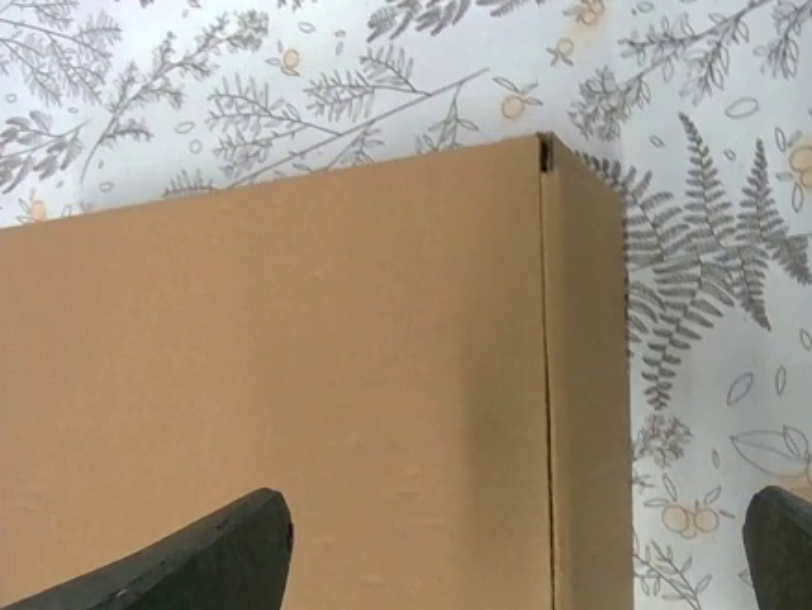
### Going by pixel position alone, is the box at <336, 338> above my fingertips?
Yes.

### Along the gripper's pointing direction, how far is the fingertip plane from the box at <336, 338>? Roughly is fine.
Roughly 0.10m.

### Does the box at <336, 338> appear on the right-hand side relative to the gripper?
No.

